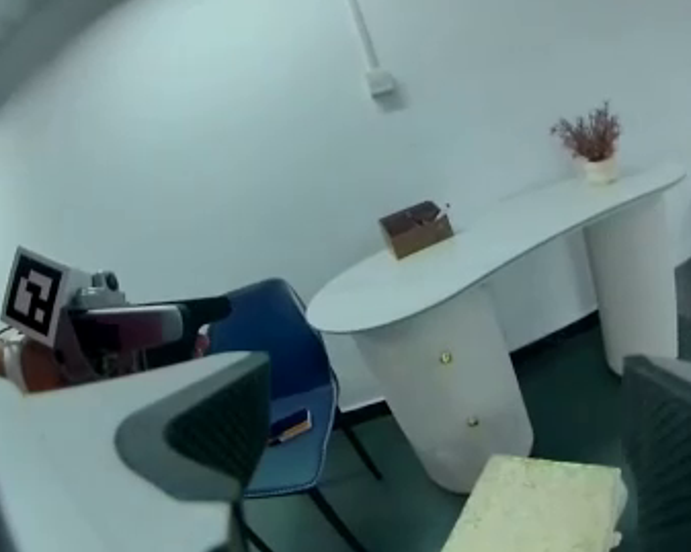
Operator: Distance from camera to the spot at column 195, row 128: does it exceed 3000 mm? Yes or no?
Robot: No.
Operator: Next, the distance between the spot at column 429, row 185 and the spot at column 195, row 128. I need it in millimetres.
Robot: 955 mm.
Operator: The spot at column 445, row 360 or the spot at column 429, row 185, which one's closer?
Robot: The spot at column 445, row 360.
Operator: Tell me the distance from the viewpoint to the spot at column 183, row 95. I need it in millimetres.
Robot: 1112 mm.
